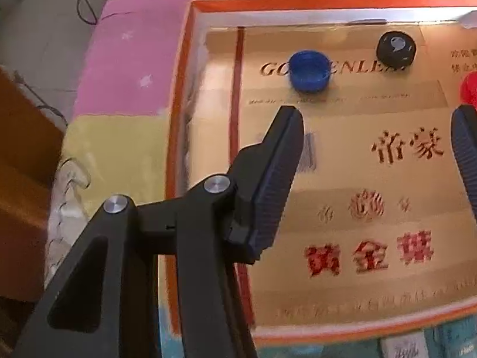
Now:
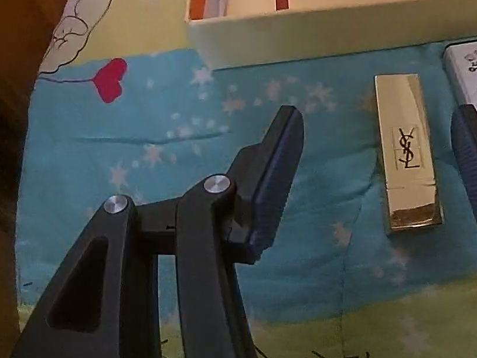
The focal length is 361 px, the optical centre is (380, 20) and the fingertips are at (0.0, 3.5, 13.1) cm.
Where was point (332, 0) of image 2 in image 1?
[287, 283]
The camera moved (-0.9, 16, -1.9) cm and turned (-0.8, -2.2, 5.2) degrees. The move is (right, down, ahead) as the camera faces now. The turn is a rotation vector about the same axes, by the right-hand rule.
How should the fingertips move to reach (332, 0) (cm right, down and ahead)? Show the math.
In image 1: (287, 283)
Lens distortion: too large to triangulate
Depth by eye: about 18.1 cm
Right of the camera = (x - centre x) * depth / focal length = (332 - 380) * 18.1 / 361 = -2.4 cm
Down from the camera = (y - centre y) * depth / focal length = (0 - 20) * 18.1 / 361 = -1.0 cm
From the fingertips = (right, down, depth) - fingertips = (-2.4, -1.0, 18.1) - (0.0, 3.5, 13.1) = (-2.4, -4.5, 5.0) cm
Between the fingers? no
